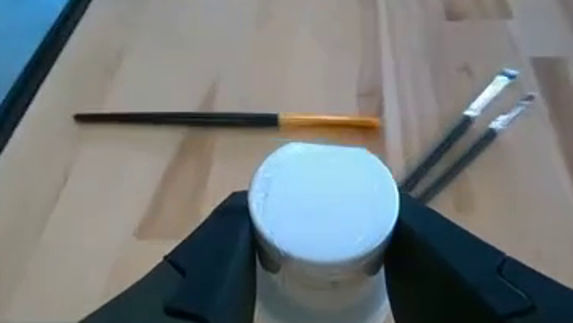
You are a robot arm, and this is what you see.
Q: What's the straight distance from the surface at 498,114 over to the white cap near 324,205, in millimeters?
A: Roughly 223 millimeters in a straight line.
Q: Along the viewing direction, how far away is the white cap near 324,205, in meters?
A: Depth: 0.092 meters.
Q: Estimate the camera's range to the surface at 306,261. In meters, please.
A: Estimated at 0.087 meters.
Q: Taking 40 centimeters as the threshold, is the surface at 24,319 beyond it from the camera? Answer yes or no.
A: No.
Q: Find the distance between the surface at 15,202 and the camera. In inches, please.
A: It's roughly 11.0 inches from the lens.
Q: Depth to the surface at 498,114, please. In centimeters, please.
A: Approximately 28.4 centimeters.
